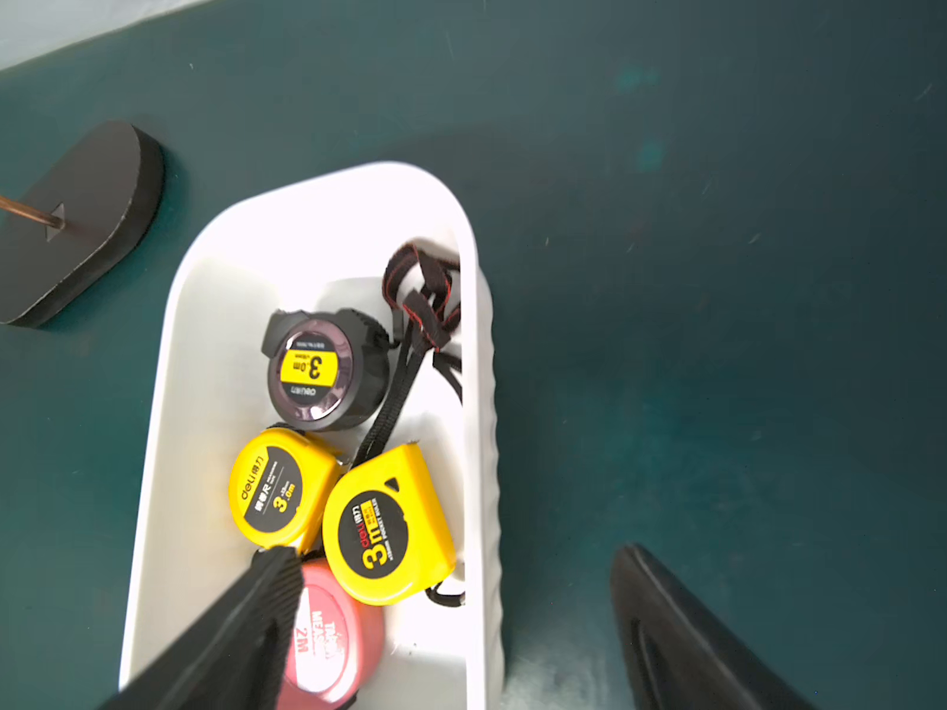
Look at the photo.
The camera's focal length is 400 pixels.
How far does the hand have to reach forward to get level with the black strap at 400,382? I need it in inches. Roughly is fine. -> 5
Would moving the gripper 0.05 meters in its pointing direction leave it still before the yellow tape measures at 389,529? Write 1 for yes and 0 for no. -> 1
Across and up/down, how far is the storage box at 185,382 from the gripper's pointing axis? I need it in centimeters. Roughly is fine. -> left by 14; down by 2
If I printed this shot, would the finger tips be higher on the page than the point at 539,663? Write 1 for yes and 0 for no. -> 1
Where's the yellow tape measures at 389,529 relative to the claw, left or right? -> left
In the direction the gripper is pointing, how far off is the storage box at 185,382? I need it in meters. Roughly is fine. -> 0.12
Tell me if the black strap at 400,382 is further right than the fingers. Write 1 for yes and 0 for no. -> 0
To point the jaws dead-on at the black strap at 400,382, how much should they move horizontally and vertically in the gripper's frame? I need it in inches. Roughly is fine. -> left by 1; down by 1
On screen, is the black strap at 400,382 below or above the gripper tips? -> above
